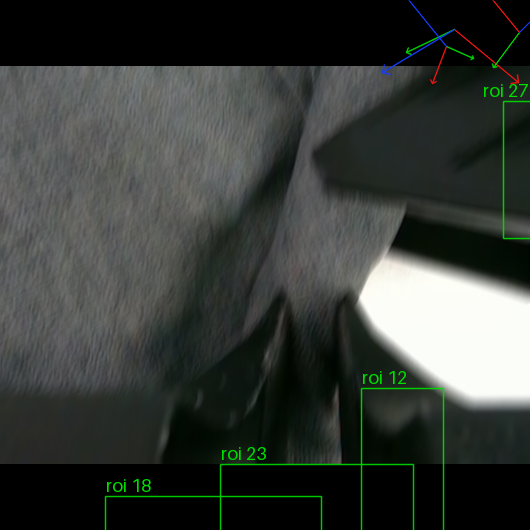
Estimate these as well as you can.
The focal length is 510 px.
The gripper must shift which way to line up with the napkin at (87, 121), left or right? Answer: left
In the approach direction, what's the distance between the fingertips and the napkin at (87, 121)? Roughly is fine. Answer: 3 centimeters
